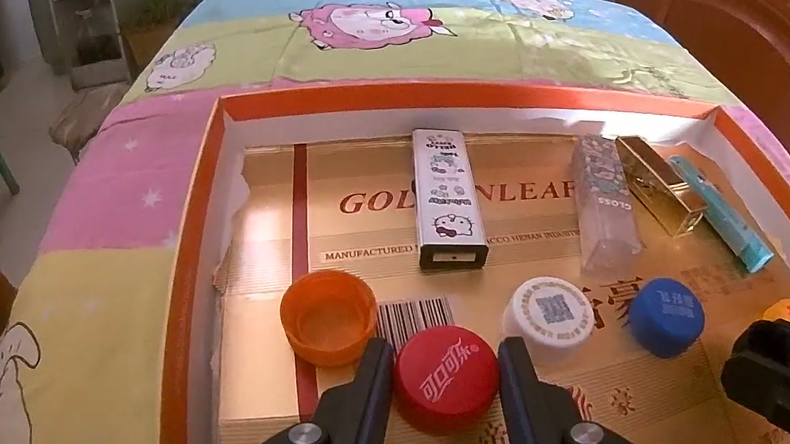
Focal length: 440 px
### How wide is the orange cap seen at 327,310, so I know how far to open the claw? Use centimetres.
3cm.

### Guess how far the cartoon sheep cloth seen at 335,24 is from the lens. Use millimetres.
312mm.

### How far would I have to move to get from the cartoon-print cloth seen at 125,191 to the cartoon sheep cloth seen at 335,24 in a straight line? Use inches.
9in.

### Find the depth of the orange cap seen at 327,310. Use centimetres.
13cm.

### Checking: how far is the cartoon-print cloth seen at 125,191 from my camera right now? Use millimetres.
168mm.

